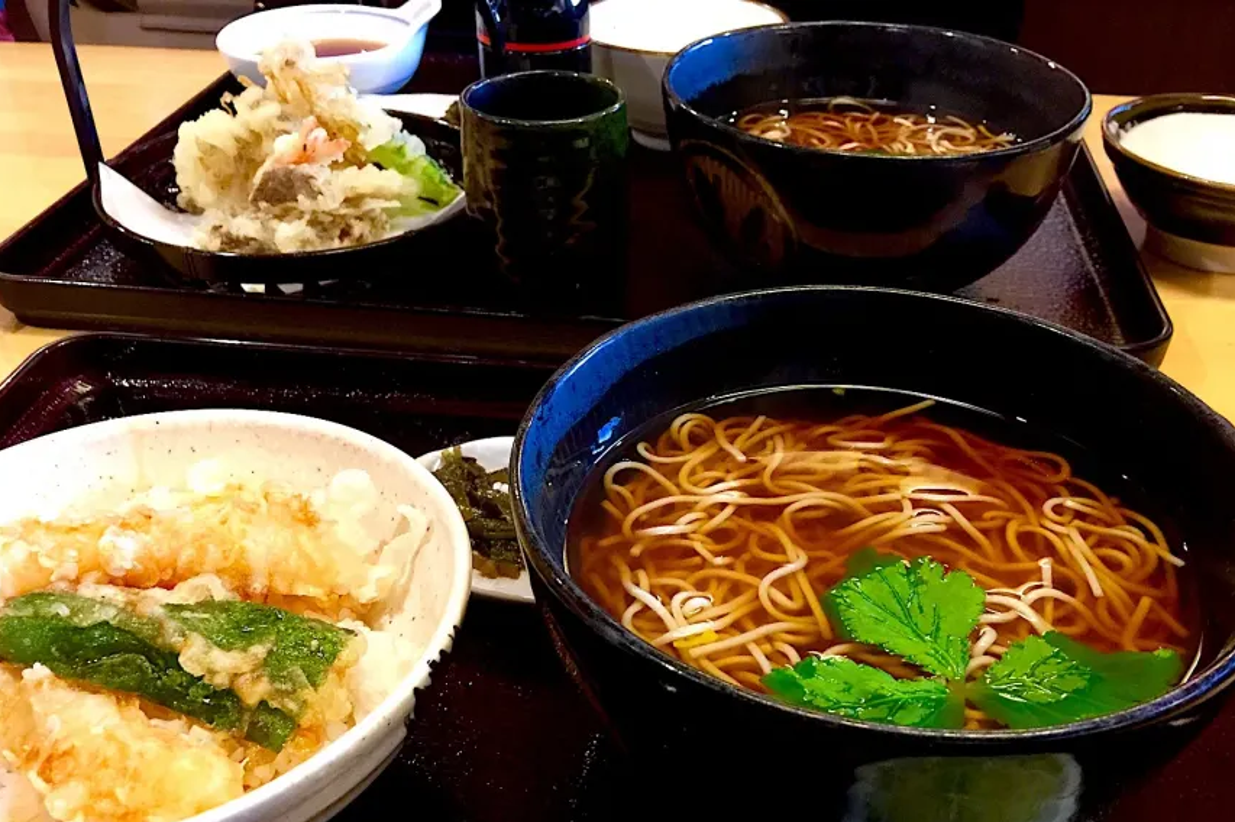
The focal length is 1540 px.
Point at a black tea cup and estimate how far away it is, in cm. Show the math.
Location: (548, 175)
Edges: (527, 74), (571, 285)
Apparent size = √((571 − 527)² + (285 − 74)²) = 216 px
Real size ≈ 7.4 cm
Depth = focal length × real size / apparent size = 1540 × 7.4 / 216 = 52.8 cm
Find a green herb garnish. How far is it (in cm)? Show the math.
Location: (943, 649)
Edges: (766, 675), (1169, 686)
Apparent size = √((1169 − 766)² + (686 − 675)²) = 403 px
Real size ≈ 9.0 cm
Depth = focal length × real size / apparent size = 1540 × 9.0 / 403 = 34.4 cm
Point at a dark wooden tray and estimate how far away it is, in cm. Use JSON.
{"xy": [506, 319], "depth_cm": 53.2}
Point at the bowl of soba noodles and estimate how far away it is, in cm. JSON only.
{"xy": [894, 566], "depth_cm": 37.6}
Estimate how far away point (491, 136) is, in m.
0.510
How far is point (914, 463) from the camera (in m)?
0.419
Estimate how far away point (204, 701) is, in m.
0.349
